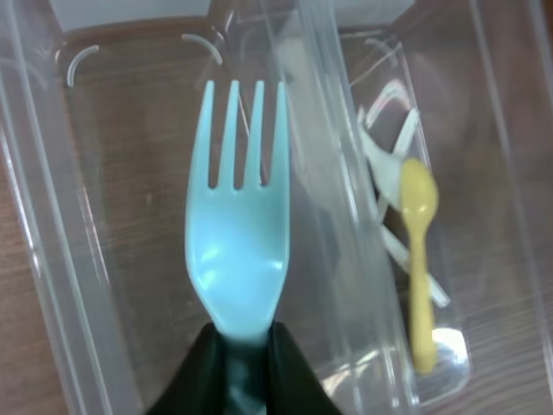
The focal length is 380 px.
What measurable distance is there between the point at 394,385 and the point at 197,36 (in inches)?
11.37

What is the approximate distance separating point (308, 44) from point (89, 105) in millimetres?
155

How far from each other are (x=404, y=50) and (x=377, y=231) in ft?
0.486

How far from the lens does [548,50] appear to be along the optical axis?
0.357m

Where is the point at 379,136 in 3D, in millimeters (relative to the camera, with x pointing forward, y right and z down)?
(293, 78, -54)

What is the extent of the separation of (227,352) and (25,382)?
0.199 m

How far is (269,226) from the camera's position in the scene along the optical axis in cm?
9.4

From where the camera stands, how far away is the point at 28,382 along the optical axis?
20.9 centimetres

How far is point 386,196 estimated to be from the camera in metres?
0.281

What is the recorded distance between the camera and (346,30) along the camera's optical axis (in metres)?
0.281

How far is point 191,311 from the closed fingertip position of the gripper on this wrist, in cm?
15.9

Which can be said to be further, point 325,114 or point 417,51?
point 417,51

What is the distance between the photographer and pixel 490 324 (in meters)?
0.322

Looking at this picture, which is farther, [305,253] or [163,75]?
[305,253]

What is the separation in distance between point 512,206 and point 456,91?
4.34 inches

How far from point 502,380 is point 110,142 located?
1.183 ft

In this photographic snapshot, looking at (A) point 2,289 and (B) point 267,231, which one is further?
(A) point 2,289

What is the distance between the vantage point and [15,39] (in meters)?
0.214

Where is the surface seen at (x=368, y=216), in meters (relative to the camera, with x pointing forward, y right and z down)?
(0.278, 0.066, 0.006)

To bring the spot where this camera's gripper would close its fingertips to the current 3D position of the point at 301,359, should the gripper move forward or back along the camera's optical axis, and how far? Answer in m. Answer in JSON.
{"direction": "back", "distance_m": 0.022}

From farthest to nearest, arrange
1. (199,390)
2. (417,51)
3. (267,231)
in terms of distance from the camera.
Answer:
(417,51) → (267,231) → (199,390)

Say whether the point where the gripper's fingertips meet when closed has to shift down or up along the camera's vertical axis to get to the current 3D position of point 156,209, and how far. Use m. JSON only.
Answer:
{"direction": "up", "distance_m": 0.033}

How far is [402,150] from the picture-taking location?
0.957 ft

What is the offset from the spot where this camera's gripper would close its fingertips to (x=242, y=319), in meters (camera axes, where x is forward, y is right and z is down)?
(-0.008, 0.000, -0.008)

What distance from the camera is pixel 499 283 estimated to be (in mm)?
327

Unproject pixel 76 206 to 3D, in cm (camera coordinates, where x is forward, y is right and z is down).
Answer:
(22.2, -12.4, 0.0)

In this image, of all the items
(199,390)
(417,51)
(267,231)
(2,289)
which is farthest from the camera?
(417,51)
